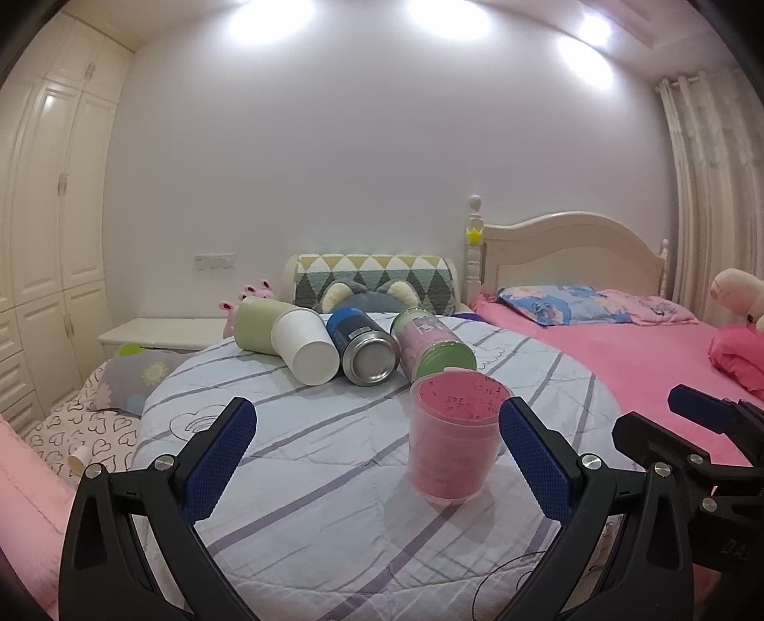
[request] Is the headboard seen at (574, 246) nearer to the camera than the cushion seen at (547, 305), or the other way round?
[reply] the cushion
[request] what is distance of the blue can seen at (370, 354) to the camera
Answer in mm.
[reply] 301 mm
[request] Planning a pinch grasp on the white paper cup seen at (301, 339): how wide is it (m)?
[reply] 0.056 m
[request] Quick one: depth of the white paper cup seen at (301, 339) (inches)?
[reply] 11.7 in
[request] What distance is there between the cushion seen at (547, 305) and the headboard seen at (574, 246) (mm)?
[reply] 573 mm
